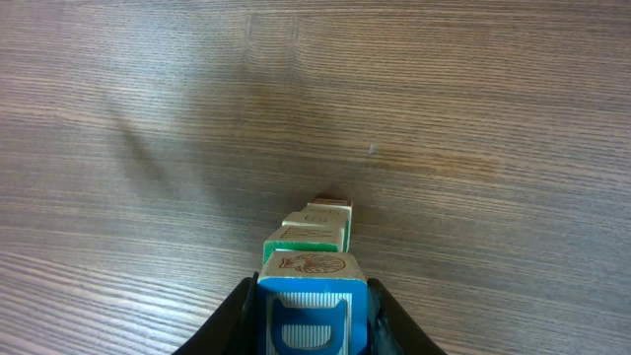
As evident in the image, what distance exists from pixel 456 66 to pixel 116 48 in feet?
0.877

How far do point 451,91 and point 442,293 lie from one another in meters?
0.147

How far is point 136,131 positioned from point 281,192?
0.432ft

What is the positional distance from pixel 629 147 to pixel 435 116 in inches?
5.00

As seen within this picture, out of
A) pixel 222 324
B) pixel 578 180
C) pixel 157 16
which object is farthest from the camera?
pixel 157 16

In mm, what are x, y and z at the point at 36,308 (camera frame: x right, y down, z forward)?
(-247, 118, 284)

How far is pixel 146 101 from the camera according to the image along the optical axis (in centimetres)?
25.9

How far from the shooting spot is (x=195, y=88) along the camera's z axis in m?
0.253

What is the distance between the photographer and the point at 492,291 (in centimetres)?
22.9

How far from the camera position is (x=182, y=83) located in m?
0.255

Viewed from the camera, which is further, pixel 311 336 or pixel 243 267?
pixel 243 267

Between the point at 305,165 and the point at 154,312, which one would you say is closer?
the point at 305,165

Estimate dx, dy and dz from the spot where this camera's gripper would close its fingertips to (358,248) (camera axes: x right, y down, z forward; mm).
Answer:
(35, 20, 146)

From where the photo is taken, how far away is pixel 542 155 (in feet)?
0.721

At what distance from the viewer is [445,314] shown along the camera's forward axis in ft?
0.770

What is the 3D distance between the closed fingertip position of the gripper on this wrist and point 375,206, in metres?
0.151

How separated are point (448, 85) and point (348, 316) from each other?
19.8cm

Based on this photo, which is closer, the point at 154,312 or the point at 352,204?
the point at 352,204

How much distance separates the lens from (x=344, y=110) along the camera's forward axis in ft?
0.780

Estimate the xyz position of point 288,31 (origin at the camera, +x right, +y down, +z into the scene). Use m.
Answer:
(-0.018, -0.110, 0.241)

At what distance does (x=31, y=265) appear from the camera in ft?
0.928

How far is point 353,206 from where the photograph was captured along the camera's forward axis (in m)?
0.240

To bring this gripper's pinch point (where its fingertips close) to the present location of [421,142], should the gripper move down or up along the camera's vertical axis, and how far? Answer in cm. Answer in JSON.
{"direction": "up", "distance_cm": 5.9}

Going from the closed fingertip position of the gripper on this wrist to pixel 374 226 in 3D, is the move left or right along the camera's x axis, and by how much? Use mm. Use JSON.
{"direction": "right", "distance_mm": 46}

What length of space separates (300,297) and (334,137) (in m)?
0.172

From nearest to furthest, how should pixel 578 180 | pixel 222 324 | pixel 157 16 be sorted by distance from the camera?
1. pixel 222 324
2. pixel 578 180
3. pixel 157 16

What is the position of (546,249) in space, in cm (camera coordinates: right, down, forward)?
(16.4, 5.2, 22.2)
